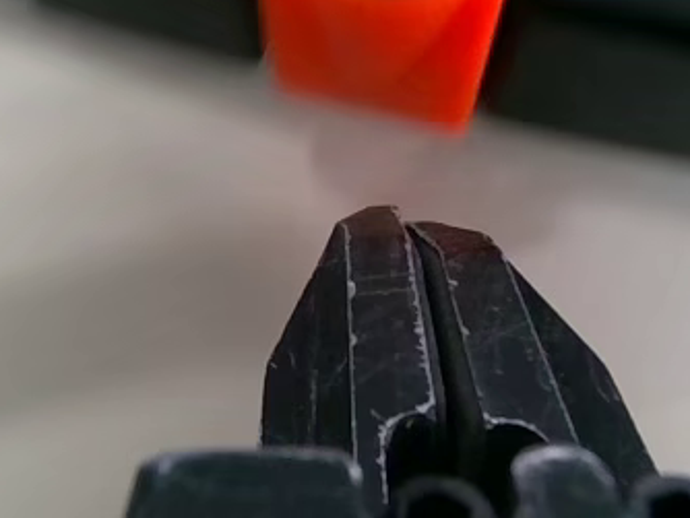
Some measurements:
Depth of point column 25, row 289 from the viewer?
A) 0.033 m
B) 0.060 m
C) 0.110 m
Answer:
C) 0.110 m
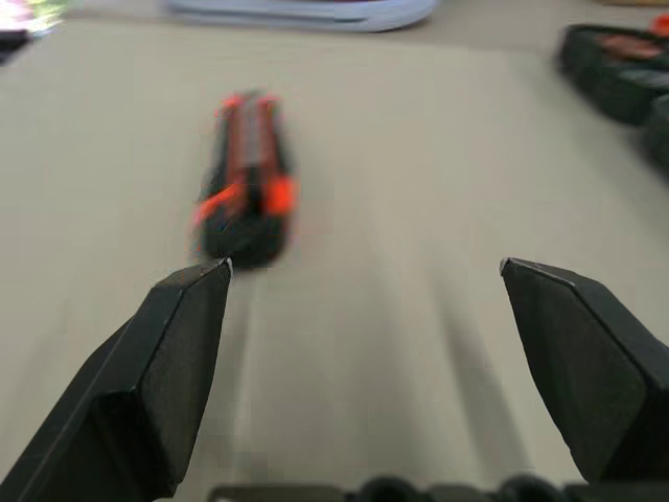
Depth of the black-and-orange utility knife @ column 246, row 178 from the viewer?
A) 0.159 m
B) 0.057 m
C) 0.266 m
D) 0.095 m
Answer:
A) 0.159 m
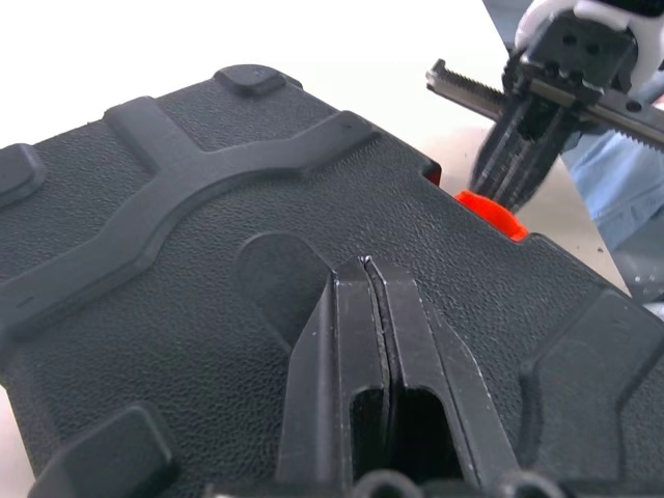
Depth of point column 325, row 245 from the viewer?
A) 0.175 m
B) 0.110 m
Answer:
B) 0.110 m
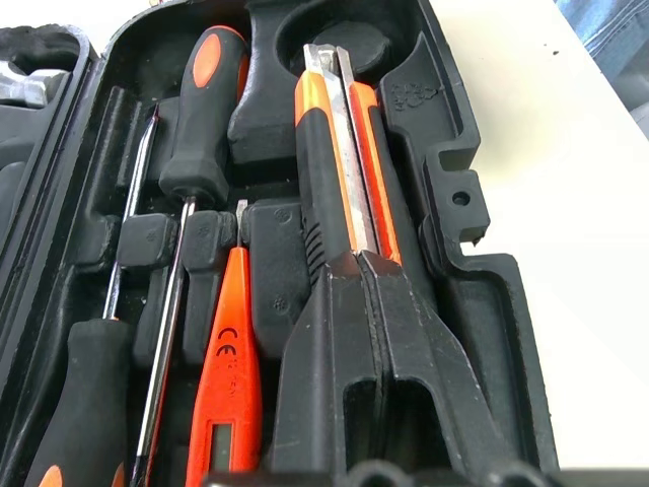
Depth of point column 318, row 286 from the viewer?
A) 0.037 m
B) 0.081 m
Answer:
B) 0.081 m
